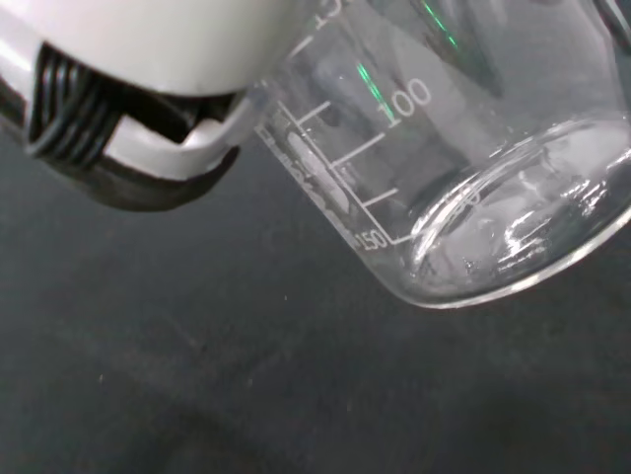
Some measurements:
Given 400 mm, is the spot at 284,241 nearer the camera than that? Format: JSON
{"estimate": true}

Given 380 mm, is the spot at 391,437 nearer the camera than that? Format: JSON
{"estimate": true}

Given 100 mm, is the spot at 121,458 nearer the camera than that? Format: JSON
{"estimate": false}

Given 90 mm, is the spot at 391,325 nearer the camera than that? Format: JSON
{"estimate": false}

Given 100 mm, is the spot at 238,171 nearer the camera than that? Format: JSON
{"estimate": false}

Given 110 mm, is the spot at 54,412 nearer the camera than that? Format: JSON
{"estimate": false}

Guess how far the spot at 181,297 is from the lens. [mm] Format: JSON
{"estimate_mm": 234}

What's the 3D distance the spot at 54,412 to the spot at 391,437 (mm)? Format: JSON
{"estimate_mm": 126}

